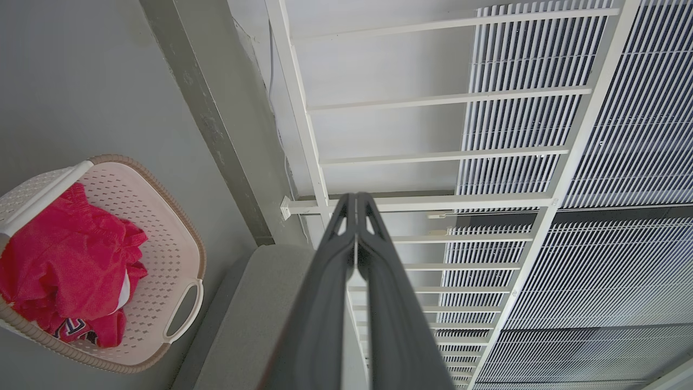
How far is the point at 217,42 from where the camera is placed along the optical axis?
2.244ft

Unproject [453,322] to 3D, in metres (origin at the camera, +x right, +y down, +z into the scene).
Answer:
(0.601, 0.753, 1.436)

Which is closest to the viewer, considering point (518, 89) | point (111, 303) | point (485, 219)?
point (111, 303)

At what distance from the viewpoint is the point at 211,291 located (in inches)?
28.28

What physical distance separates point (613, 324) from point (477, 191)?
4.276 feet

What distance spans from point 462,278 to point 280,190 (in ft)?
3.129

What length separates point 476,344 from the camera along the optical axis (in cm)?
143.9

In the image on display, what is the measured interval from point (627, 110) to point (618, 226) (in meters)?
0.493

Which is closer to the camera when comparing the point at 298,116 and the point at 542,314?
the point at 298,116

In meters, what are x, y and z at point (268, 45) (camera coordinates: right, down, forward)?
(-0.256, -0.472, 0.878)

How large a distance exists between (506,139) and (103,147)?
39.79 inches

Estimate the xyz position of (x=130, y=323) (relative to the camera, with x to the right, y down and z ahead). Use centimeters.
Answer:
(-36.4, 23.3, 42.9)

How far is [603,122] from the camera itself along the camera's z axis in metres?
0.825

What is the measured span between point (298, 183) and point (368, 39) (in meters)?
0.650

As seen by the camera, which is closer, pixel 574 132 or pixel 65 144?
pixel 65 144

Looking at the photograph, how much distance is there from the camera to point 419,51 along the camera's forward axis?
88.3cm

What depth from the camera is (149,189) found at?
418 millimetres

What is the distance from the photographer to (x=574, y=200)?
100.7 centimetres

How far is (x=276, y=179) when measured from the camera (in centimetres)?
100.6

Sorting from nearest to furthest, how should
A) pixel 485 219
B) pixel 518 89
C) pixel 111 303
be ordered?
pixel 111 303 → pixel 518 89 → pixel 485 219

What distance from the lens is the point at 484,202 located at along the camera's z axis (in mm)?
946

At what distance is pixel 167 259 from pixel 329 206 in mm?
599

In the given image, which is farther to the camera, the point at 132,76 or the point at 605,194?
the point at 605,194
